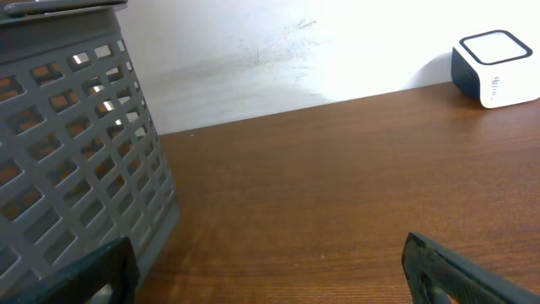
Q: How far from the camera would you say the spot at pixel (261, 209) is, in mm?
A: about 372 millimeters
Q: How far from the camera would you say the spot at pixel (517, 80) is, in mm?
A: about 405 millimeters
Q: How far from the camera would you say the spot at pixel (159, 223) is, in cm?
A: about 34.8 centimeters
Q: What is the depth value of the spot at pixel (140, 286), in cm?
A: about 31.1 centimeters
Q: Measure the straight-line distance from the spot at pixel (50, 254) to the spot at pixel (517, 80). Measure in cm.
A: about 60.2 centimeters
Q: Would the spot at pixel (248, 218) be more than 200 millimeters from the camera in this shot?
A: yes
